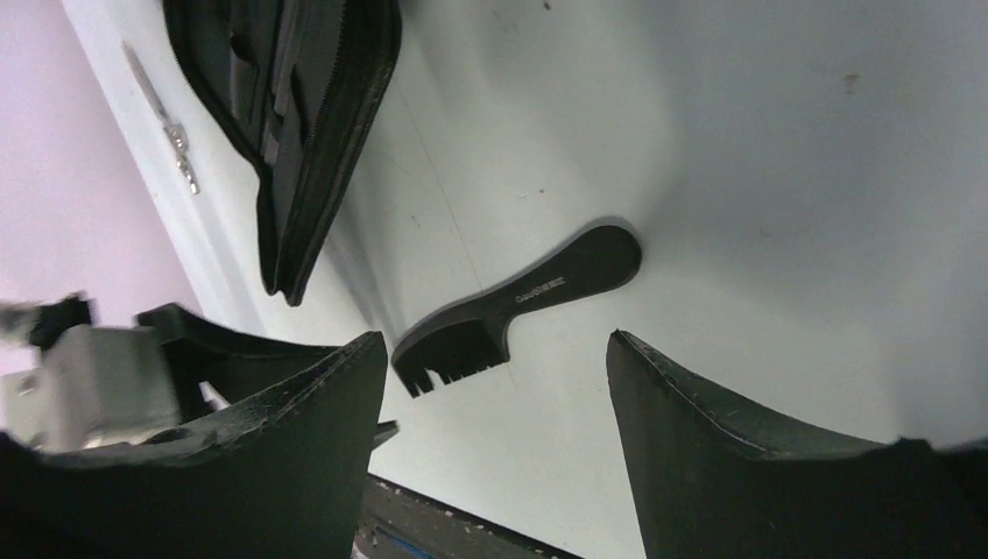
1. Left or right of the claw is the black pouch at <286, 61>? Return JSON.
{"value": "left"}
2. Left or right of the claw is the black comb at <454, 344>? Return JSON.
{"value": "left"}
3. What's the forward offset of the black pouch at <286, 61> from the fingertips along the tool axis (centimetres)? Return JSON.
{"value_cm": 17}
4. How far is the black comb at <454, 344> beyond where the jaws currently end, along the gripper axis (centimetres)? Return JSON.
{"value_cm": 6}
